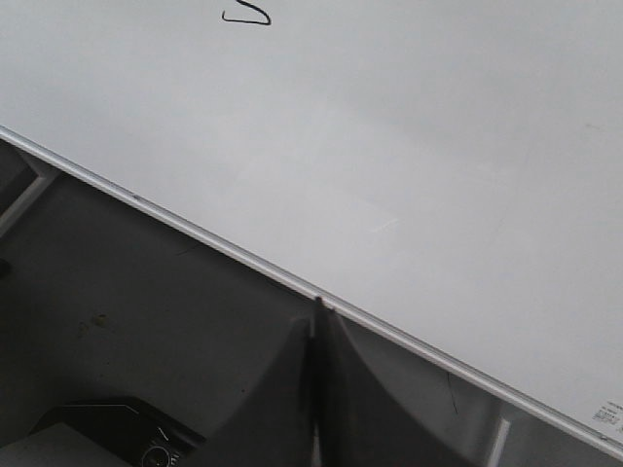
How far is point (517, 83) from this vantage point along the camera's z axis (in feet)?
1.121

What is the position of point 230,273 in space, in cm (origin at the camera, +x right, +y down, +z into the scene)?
(-20.1, 13.2, 123.0)

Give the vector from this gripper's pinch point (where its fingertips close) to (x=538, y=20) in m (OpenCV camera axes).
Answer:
(0.150, -0.166, 0.205)

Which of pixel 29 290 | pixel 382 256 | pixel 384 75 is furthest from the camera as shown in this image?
pixel 29 290

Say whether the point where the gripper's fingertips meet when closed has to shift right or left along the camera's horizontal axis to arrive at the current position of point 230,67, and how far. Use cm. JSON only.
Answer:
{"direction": "left", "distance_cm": 7.2}

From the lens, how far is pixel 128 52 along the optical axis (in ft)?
1.512

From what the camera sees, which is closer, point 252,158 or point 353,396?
point 353,396

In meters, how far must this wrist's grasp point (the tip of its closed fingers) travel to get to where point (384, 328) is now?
0.379

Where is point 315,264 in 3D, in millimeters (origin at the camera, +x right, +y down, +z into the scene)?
(8, 42, 483)

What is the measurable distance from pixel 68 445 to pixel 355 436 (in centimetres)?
92.6

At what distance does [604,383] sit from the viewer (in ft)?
1.355

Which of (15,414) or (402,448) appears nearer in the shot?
(402,448)

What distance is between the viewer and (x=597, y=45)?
12.39 inches

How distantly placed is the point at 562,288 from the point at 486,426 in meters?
0.812

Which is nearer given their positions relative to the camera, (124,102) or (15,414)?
(124,102)

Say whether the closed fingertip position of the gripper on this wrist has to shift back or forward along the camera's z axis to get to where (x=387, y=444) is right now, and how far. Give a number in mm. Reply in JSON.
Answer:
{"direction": "back", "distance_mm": 52}

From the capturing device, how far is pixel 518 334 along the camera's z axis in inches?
16.77

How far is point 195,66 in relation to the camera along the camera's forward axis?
1.441 ft

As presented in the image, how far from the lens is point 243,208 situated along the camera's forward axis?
1.602 ft

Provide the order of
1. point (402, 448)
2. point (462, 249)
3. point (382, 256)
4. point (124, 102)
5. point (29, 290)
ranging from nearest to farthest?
point (402, 448)
point (462, 249)
point (382, 256)
point (124, 102)
point (29, 290)

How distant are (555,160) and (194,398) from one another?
3.237ft

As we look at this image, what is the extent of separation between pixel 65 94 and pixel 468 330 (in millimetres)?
476

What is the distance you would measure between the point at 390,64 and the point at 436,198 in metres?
0.115

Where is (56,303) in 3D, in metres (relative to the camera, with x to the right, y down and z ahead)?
(-0.633, 0.203, 1.217)

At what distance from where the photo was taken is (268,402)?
0.251 ft

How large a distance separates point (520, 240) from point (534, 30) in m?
0.159

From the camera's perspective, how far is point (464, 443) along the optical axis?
1080 mm
